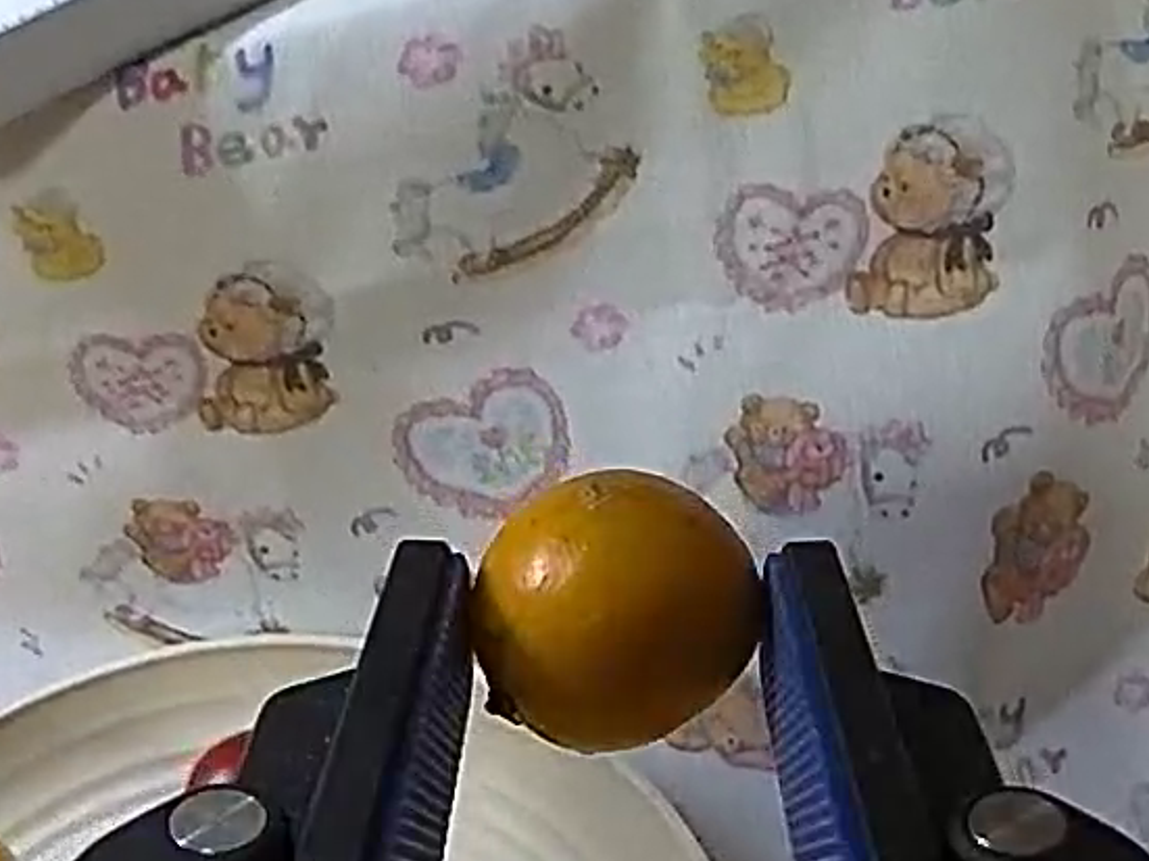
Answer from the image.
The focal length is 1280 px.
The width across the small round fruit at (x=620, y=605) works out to 2.7 cm.
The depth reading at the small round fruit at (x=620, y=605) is 11.3 cm.
